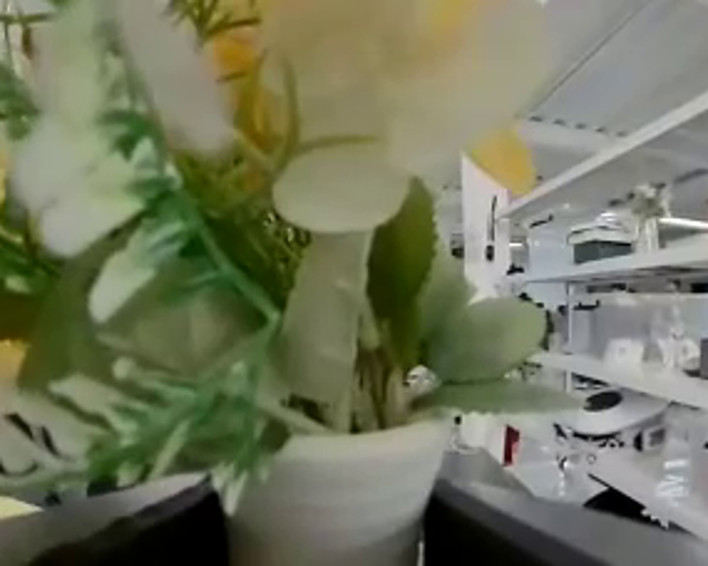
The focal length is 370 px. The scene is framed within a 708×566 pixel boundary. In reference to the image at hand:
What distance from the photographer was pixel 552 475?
2.075 metres

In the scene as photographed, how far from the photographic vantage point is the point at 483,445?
2.404 m

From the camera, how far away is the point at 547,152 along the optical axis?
11.145 feet

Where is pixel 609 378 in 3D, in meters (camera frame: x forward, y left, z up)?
(1.289, -0.992, -0.358)

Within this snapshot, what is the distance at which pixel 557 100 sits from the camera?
9.058 feet

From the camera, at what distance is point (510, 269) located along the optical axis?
91.70 inches

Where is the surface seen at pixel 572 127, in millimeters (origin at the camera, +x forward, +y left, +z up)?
(3123, -2027, 1432)

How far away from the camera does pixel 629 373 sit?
1.241 metres

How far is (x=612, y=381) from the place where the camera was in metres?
1.274

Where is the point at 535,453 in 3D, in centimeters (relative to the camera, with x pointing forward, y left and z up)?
(245.8, -133.2, -121.5)

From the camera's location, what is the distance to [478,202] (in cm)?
253.3

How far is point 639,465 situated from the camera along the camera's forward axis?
3.979 ft
